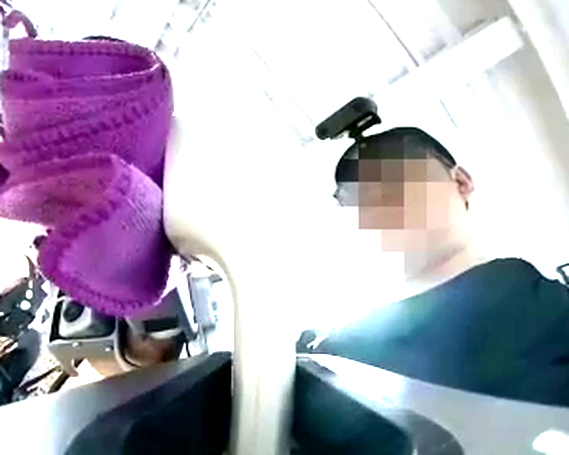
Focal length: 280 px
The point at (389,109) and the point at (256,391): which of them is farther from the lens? the point at (389,109)
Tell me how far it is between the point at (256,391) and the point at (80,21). 3.83 meters
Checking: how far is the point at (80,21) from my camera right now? 2.23 meters
